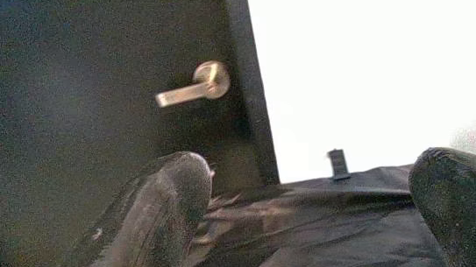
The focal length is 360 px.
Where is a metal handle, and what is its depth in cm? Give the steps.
Position in the image: (194, 91)
Edges: (159, 106), (227, 72)
Apparent size = √((227 - 159)² + (106 - 72)²) = 76 px
Physical size ≈ 13.7 cm
Depth = focal length × physical size / apparent size = 360 × 13.7 / 76 = 64.9 cm
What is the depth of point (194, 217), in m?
0.089
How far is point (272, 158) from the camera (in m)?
0.627
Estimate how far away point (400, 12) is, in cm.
53.0
